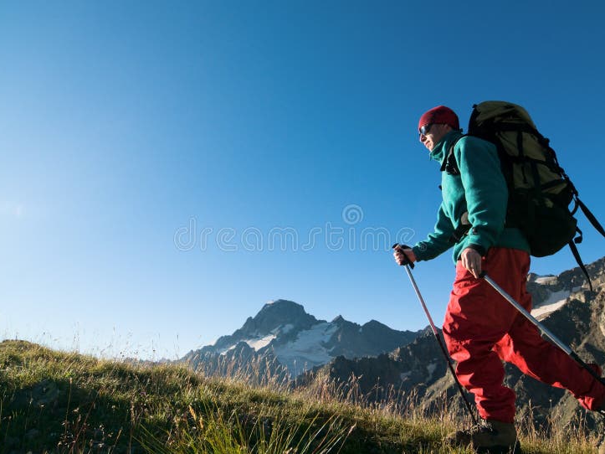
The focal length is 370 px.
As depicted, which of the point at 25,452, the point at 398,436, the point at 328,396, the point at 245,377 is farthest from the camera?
the point at 245,377

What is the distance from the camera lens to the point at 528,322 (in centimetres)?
358

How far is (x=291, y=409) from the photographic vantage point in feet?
14.4

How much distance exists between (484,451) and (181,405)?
314 centimetres

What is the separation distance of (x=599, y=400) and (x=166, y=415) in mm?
4116

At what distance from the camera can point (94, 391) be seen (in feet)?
14.4

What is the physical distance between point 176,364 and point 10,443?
147 inches

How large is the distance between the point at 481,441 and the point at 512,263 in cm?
156

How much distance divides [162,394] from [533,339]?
4279 mm

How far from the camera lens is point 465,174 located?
334 centimetres

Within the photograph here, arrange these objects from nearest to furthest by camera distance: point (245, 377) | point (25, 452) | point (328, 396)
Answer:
1. point (25, 452)
2. point (328, 396)
3. point (245, 377)

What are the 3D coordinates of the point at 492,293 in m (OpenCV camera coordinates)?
(1.65, 0.58, 3.18)

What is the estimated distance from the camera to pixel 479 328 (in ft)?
10.3

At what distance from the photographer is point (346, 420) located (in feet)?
13.8

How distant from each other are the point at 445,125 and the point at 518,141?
827 millimetres

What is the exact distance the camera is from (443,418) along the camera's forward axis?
4928 millimetres

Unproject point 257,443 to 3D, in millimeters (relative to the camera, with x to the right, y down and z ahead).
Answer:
(-317, 1521, 2571)

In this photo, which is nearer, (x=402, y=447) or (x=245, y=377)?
(x=402, y=447)

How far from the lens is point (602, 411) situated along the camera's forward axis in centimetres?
328

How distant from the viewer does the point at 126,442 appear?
3.38 meters

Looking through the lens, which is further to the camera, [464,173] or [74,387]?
[74,387]

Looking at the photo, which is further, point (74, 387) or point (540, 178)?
point (74, 387)

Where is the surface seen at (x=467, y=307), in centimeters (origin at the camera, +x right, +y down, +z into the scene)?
(144, 70, 320)
